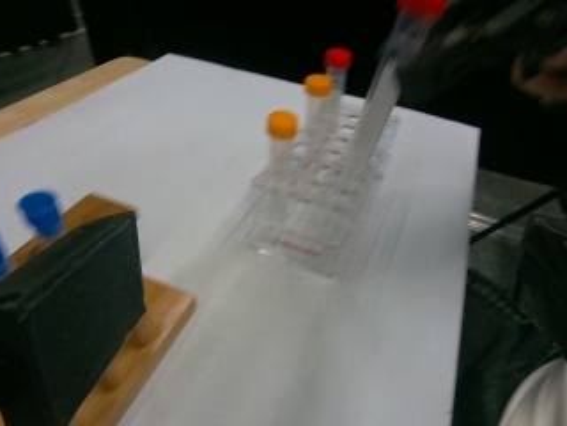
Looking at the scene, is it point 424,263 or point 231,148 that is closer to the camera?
point 424,263

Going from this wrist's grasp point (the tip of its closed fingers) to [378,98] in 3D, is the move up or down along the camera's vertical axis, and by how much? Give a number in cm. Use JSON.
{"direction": "up", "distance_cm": 7.0}

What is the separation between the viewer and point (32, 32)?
217.5 centimetres

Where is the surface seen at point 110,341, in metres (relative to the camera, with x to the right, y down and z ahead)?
(-0.035, 0.026, 0.077)

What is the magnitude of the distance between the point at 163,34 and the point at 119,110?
94.4 centimetres

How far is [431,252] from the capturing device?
13.22 inches

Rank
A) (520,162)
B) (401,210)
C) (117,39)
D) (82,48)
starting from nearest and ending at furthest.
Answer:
1. (401,210)
2. (520,162)
3. (117,39)
4. (82,48)

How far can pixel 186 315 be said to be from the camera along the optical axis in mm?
271

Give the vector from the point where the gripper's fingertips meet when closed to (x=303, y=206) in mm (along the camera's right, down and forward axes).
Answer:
(4, -12, 173)

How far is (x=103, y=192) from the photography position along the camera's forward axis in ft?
1.23

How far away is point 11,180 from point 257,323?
0.29m

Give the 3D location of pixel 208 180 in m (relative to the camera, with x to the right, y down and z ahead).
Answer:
(-0.077, -0.034, 0.398)

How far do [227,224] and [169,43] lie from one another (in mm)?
1169

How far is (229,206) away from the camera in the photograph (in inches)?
14.56

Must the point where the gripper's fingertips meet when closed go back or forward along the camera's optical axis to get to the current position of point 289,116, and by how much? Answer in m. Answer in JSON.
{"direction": "forward", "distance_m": 0.145}

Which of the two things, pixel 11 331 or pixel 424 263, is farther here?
pixel 424 263

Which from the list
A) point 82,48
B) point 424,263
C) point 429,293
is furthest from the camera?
point 82,48

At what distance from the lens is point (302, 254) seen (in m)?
0.31

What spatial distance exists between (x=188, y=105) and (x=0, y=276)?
1.272 ft

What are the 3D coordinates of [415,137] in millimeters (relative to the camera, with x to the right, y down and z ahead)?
(168, -96, 485)

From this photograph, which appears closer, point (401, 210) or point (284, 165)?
point (284, 165)

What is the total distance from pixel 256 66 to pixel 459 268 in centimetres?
100.8

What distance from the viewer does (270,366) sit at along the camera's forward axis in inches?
9.93

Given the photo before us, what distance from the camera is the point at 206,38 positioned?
1.21 metres

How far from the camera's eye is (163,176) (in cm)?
39.9

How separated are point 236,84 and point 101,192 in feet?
0.93

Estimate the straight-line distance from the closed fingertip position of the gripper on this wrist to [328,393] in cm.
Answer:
16.6
